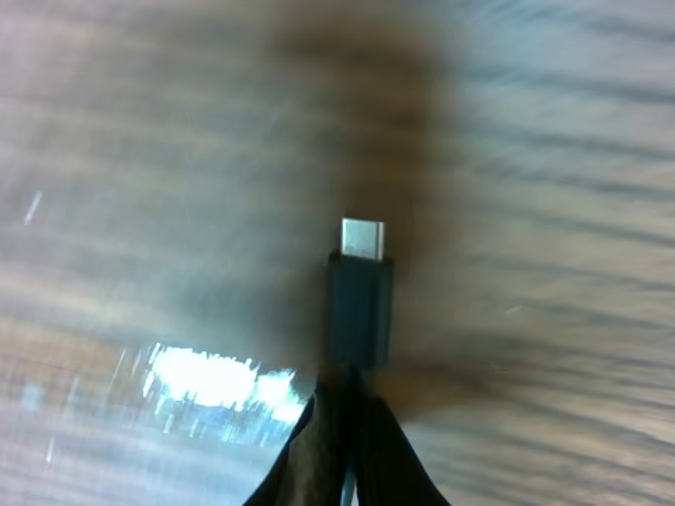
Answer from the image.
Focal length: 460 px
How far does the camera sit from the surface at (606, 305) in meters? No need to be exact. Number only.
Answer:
0.09
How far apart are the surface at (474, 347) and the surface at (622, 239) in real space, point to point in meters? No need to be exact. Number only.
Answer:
0.03
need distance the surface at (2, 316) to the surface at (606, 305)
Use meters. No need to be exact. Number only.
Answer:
0.12
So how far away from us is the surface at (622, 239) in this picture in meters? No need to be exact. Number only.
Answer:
0.08
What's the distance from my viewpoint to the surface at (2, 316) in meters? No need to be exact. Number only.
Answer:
0.09
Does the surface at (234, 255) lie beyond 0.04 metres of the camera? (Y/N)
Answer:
Y
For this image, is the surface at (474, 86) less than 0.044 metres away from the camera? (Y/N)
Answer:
N
